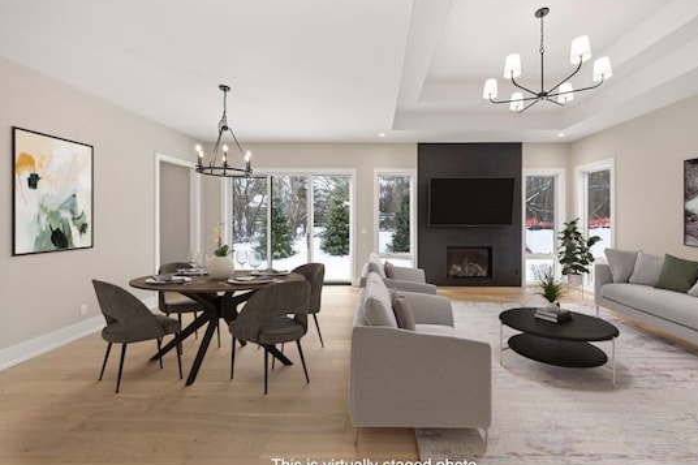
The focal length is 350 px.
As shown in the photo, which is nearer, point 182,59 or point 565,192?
point 182,59

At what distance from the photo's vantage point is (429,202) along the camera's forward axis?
6.35 meters

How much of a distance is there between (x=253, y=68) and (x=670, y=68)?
4194 mm

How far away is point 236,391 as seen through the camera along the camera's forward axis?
2814mm

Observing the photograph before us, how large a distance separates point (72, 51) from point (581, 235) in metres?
6.86

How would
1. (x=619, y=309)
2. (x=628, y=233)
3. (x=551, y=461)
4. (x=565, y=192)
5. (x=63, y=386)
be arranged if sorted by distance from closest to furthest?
(x=551, y=461) < (x=63, y=386) < (x=619, y=309) < (x=628, y=233) < (x=565, y=192)

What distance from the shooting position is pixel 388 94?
3930 millimetres

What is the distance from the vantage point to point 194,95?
4080 millimetres

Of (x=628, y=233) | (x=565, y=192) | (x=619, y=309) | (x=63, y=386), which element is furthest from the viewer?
(x=565, y=192)

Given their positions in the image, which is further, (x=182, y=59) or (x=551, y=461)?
(x=182, y=59)

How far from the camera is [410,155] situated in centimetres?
647

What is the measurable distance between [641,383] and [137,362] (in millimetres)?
4243

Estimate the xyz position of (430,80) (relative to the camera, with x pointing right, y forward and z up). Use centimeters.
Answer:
(116, 482, 215)

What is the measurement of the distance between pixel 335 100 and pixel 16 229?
10.8 feet

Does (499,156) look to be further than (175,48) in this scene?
Yes

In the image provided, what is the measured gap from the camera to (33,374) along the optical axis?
3180mm

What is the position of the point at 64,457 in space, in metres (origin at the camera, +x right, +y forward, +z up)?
(-1.57, 2.14, -1.25)

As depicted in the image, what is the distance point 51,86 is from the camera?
12.1 feet

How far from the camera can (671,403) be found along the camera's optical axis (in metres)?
2.37

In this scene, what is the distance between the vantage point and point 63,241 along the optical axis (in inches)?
150

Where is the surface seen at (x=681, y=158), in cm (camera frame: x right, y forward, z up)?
(402, 394, 90)

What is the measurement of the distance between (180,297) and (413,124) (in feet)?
15.4

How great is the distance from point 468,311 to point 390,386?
10.2ft
